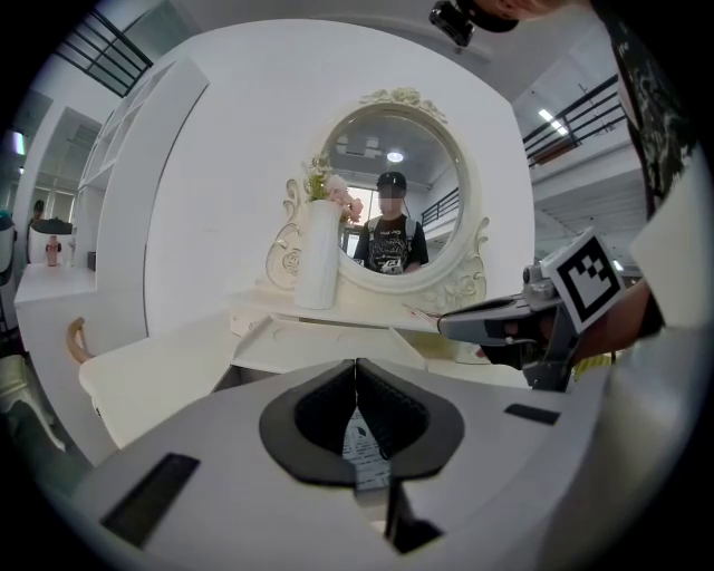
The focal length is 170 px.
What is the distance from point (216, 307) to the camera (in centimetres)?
45.2

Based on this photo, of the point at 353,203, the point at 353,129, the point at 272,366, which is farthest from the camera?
the point at 353,129

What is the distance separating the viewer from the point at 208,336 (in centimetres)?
31.9

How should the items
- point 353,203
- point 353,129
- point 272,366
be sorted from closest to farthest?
point 272,366, point 353,203, point 353,129

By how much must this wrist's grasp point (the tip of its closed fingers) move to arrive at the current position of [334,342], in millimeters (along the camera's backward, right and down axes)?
(-139, -41, 43)

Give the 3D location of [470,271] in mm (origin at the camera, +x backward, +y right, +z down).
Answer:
(-450, 347, -28)

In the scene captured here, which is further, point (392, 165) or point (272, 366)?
point (392, 165)

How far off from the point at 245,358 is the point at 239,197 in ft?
1.632

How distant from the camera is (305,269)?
1.140 ft

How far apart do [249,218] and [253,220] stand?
0.019 meters

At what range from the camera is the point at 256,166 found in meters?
0.422

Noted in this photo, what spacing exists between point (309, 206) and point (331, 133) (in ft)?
0.903

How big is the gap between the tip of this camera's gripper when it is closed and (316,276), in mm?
258

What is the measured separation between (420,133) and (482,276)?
0.521 m

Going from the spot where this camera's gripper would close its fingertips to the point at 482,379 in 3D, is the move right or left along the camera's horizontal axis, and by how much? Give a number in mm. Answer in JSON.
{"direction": "right", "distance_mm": 269}

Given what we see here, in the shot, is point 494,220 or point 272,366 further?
point 494,220

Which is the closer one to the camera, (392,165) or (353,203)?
(353,203)

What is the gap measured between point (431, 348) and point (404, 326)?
16.2cm

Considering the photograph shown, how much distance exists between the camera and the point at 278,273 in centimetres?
42.9

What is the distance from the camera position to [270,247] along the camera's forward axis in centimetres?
43.0

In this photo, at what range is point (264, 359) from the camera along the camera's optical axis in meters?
0.171

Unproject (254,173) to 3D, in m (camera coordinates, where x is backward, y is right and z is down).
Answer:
(-0.423, -0.311, -0.333)

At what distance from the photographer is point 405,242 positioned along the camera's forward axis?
47.7 centimetres

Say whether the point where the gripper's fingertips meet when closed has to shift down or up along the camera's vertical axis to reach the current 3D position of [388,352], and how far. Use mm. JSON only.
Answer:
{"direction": "down", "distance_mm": 53}

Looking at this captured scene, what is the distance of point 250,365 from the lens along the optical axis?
156 millimetres

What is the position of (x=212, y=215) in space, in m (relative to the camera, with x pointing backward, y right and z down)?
(-0.436, -0.471, -0.215)

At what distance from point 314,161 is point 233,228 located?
32.5 centimetres
